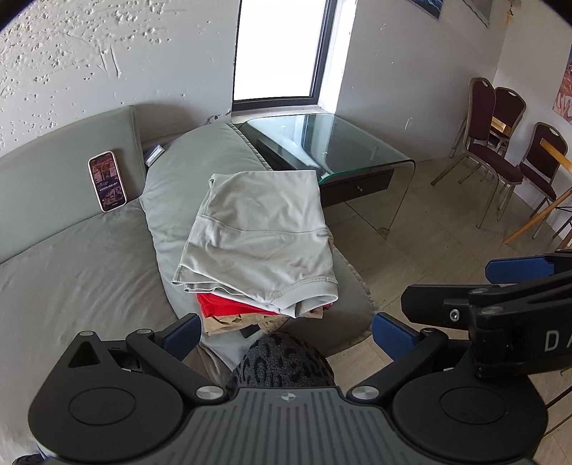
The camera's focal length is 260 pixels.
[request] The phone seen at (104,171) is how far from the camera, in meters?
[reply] about 0.56 m
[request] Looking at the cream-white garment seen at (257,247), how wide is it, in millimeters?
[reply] about 209 mm
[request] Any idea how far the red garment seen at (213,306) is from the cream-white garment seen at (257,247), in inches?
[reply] about 4 in
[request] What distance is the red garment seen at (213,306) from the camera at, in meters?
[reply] about 0.35 m
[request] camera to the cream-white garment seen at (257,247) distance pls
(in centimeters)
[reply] about 38 cm
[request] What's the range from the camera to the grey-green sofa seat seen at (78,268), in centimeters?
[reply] about 43 cm
